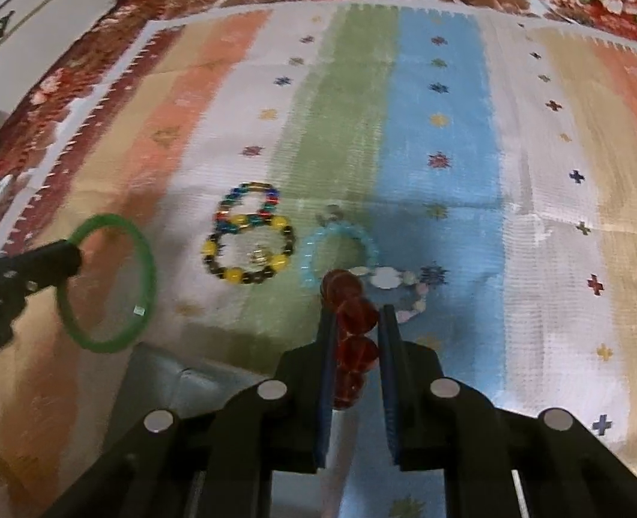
- From this vantage point, how far off is the spot at pixel <117, 322>? A rough figure will do.
- ~30 cm
- Please report how much more distance separates the camera from the spot at pixel <478, 335> than from the spot at pixel <470, 410>. A rough figure will do.
- ~18 cm
- What's the depth of the spot at pixel <98, 18> in this frame? A rough figure will do.
- ~74 cm
- hey which is further back, the spot at pixel <509, 488> or the spot at pixel <633, 295>
- the spot at pixel <633, 295>
- How far is the spot at pixel <571, 34> from where the picture was taken? A rough figure will do.
- ~42 cm
- What is the distance between the spot at pixel <478, 335> and the spot at pixel <571, 34>, measured point to point? A rough figure will do.
- ~55 cm
- What's the straight distance from the spot at pixel <98, 18> over to the spot at pixel <509, 488>? A rough figure will do.
- ~119 cm
